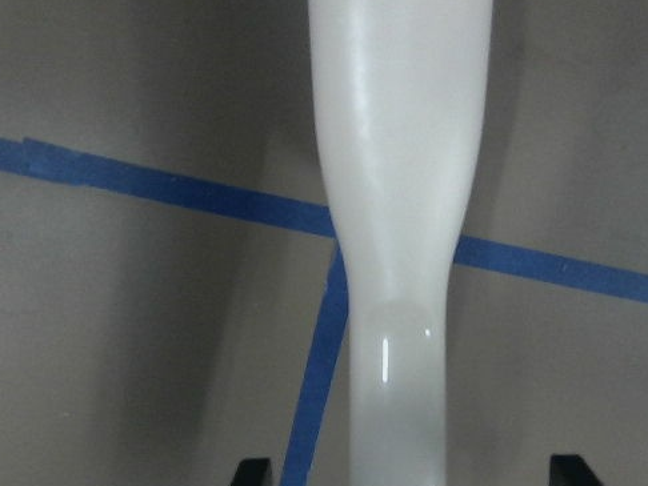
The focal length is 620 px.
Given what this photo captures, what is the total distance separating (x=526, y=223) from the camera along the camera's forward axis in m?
0.194

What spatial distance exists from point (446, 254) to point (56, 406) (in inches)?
6.04

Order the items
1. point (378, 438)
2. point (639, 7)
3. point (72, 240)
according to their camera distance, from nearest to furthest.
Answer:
point (378, 438)
point (639, 7)
point (72, 240)

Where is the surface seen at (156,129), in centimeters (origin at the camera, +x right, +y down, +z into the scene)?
(-4.9, -3.3, 18.7)

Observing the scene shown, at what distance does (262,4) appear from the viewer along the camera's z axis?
0.175 meters

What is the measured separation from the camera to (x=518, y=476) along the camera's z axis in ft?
0.736

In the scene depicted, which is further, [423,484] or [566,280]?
[566,280]

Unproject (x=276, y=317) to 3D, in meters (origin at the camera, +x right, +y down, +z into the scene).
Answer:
(-0.016, 0.025, 0.206)

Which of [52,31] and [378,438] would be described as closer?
[378,438]

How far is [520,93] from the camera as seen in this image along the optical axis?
0.594 ft

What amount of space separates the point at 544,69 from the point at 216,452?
0.169 metres

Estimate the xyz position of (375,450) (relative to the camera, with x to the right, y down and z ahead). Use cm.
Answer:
(1.1, 4.6, 13.5)

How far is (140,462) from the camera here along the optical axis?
22.5 cm

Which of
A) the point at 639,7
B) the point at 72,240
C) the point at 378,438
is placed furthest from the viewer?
the point at 72,240

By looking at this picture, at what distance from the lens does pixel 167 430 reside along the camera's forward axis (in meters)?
0.220

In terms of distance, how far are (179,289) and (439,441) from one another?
103mm

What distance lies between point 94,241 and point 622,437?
197mm

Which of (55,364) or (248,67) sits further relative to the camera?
(55,364)

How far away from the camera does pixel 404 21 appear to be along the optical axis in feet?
0.394

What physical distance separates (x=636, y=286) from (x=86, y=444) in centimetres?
19.8

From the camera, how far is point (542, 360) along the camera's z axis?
20.9 cm

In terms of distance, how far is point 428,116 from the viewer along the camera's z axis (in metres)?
0.127

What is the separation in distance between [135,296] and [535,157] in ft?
0.442
